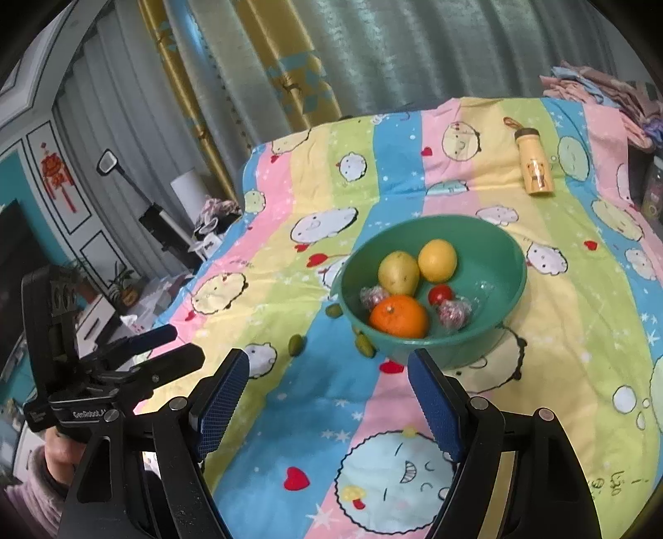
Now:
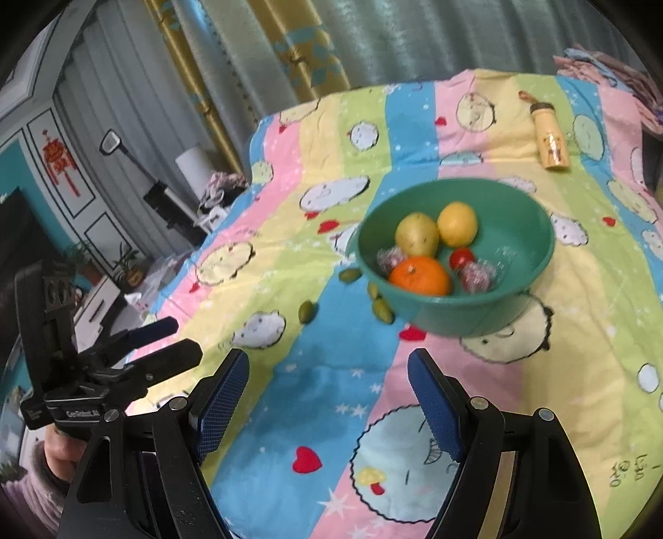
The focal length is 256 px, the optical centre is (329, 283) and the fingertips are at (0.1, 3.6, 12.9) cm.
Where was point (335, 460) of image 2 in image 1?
[322, 478]
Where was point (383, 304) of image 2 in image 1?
[365, 340]
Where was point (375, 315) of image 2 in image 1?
[357, 349]
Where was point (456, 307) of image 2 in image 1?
[430, 346]
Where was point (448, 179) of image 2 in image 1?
[429, 216]
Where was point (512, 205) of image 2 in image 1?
[490, 241]
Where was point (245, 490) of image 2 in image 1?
[242, 506]
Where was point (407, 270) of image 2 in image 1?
[386, 309]
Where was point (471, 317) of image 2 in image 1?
[445, 353]
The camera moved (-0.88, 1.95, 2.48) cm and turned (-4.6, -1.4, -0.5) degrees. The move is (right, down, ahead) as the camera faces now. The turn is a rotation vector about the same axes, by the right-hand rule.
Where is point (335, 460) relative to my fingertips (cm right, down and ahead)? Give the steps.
In image 1: (322, 478)
Lens distortion: too large to triangulate
Depth by eye ≈ 17.4 cm
Right of the camera ≈ 0.5 cm
Down from the camera ≈ 14.5 cm
Offset = (right, down, depth) − fingertips = (0.5, 14.5, 17.4) − (0.1, 3.6, 12.9) = (0.4, 10.9, 4.5) cm
Between the fingers? no
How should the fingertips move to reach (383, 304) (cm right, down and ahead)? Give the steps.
In image 1: (365, 340)
Lens distortion: too large to triangulate
Depth by eye ≈ 26.4 cm
Right of the camera = (x − centre x) × depth ÷ focal length = (383 − 329) × 26.4 ÷ 256 = 5.6 cm
Down from the camera = (y − centre y) × depth ÷ focal length = (304 − 283) × 26.4 ÷ 256 = 2.2 cm
Offset = (right, down, depth) − fingertips = (5.6, 2.2, 26.4) − (0.1, 3.6, 12.9) = (5.5, -1.4, 13.5) cm
Between the fingers? no
